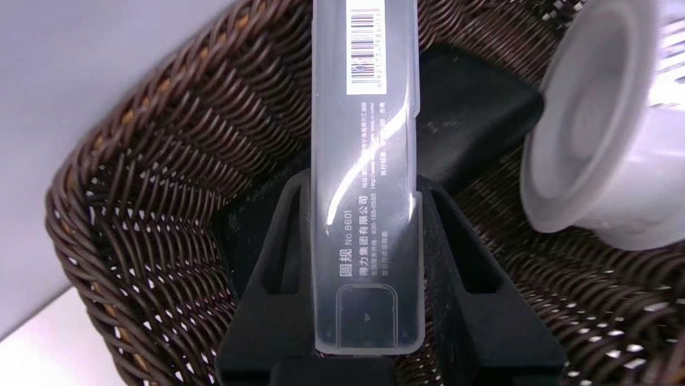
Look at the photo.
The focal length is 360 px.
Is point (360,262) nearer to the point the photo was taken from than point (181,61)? yes
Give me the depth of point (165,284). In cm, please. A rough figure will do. 16 centimeters
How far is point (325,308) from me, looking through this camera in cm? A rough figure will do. 10 centimeters
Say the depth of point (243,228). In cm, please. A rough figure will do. 19 centimeters
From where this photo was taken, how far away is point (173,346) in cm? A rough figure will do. 14 centimeters
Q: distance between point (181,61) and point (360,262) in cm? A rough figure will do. 11 centimeters
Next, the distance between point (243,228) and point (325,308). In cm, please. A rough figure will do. 10 centimeters
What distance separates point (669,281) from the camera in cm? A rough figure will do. 13 centimeters
